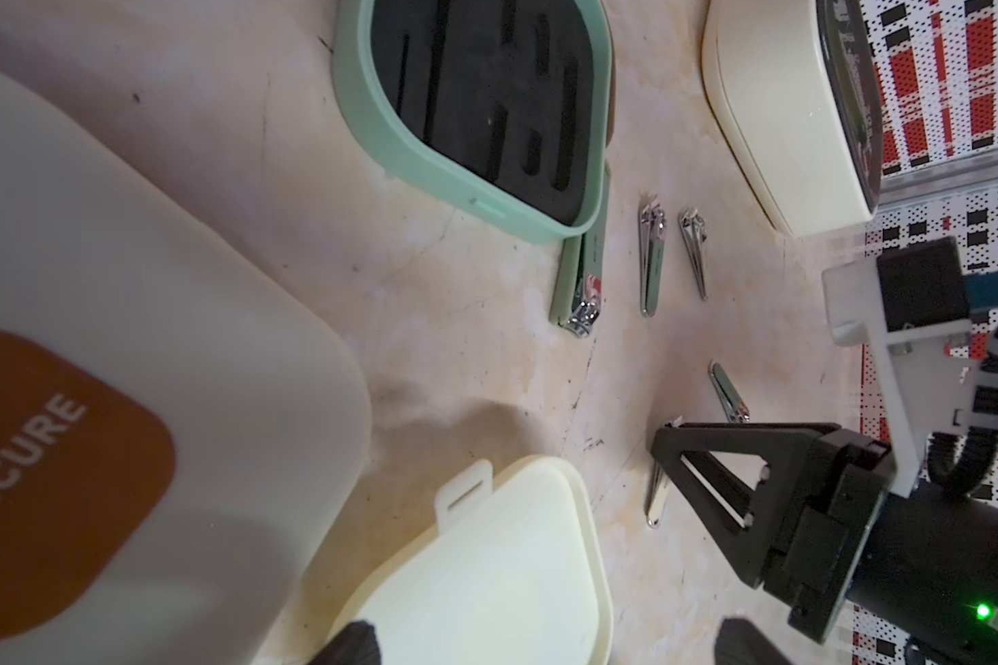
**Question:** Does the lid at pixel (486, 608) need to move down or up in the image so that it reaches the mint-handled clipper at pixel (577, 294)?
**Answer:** Up.

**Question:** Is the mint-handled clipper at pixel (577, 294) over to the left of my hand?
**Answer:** No.

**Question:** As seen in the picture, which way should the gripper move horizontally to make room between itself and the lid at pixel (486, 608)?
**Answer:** Right.

